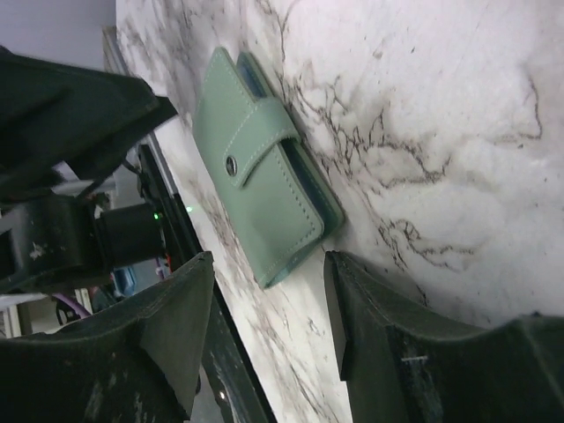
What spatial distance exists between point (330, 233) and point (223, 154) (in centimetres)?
7.0

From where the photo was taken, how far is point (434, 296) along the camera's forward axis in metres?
0.11

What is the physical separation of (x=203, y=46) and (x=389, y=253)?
0.18 meters

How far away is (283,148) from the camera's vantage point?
15.0 centimetres

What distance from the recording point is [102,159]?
21.7cm

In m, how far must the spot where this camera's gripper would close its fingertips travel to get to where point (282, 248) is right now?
0.007

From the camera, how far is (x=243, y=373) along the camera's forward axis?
11.75 inches

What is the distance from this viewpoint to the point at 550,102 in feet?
0.25

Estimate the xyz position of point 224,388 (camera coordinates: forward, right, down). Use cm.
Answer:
(33.9, -6.0, 17.2)

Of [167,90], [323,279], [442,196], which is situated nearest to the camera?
[442,196]

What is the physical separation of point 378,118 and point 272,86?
6.7 centimetres

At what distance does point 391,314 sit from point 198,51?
0.21 m

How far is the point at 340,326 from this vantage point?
0.13 m

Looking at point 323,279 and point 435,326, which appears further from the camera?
point 323,279

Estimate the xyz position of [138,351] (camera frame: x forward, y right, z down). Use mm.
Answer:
(75, -32, 30)

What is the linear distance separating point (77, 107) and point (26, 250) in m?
0.19

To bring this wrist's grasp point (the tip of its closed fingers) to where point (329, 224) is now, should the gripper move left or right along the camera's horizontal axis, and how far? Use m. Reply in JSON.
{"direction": "right", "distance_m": 0.024}

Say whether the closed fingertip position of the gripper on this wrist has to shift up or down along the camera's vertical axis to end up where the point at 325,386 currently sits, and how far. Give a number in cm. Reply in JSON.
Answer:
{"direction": "down", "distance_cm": 7.3}

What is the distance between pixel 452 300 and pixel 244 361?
0.752ft

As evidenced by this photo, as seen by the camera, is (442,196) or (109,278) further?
(109,278)

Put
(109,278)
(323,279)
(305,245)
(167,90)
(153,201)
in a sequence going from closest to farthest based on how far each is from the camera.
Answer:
(305,245), (323,279), (167,90), (109,278), (153,201)

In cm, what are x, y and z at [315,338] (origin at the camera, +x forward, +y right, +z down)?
(18.3, 1.6, 6.6)

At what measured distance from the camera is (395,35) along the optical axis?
105mm

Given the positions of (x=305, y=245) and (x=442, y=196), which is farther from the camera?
(x=305, y=245)

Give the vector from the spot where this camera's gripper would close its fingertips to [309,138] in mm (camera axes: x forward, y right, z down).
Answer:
(1, 17, -52)

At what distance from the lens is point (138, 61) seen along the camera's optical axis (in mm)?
358

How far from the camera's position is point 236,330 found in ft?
1.00
